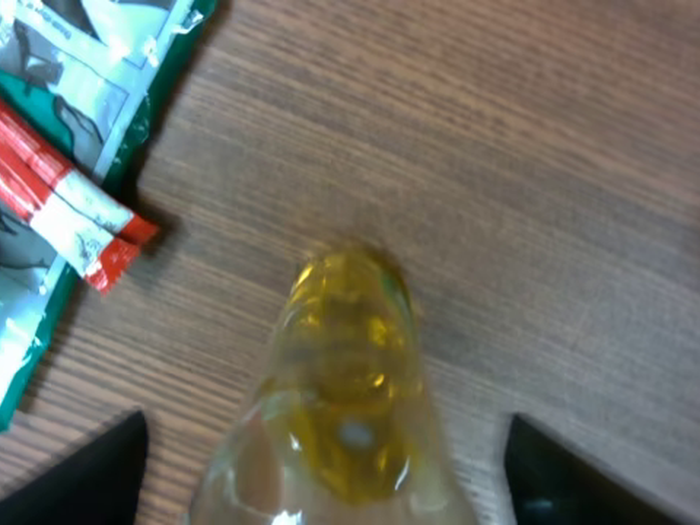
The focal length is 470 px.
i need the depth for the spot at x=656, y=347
185 millimeters
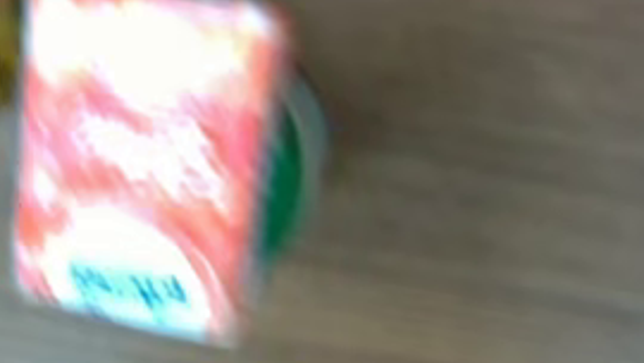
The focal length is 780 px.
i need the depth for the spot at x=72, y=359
296 millimeters
